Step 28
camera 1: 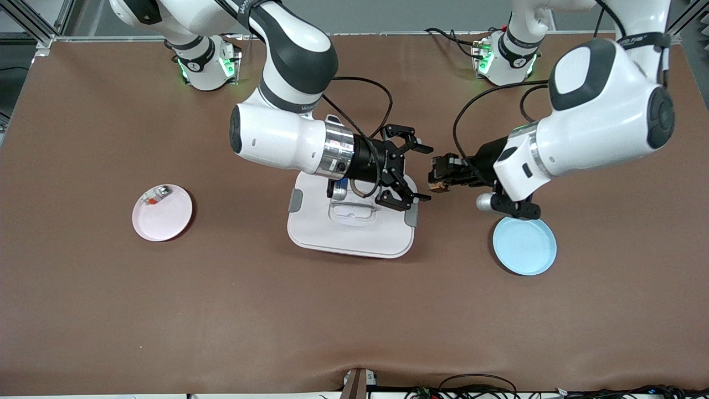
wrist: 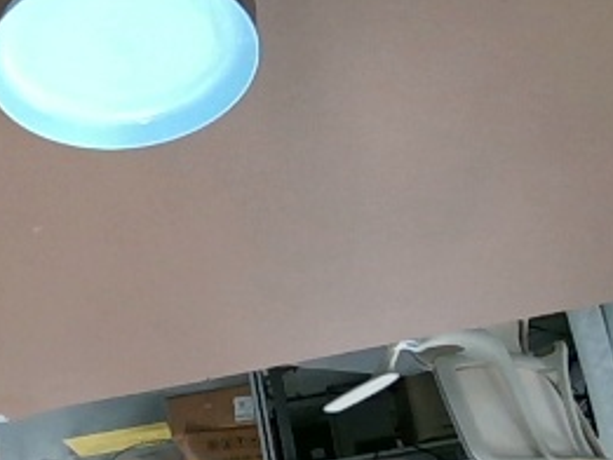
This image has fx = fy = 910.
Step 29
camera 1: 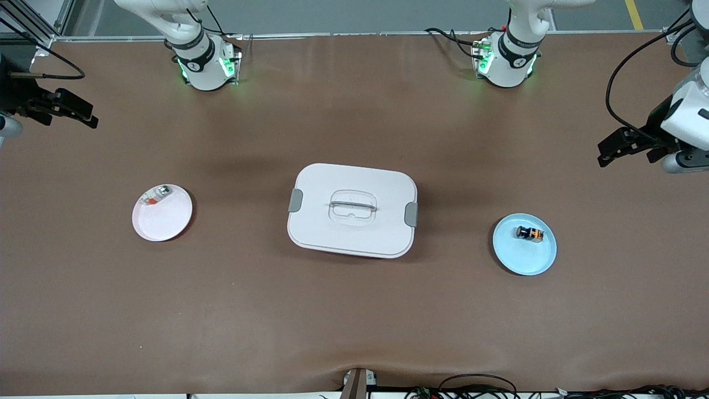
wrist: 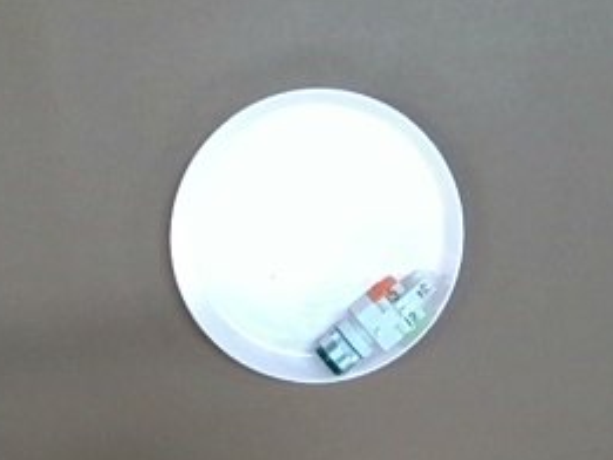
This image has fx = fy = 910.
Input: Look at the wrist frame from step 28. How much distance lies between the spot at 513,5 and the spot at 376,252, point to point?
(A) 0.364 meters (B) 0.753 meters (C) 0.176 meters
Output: A
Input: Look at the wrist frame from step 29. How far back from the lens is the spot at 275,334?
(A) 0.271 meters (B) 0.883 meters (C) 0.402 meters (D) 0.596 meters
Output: D
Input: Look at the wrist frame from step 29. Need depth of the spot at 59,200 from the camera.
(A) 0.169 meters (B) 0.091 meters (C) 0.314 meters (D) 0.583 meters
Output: D
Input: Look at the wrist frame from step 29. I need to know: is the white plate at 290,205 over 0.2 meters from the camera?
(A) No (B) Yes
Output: B
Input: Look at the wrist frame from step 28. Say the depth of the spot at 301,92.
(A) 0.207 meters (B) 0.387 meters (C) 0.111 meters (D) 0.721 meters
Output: D
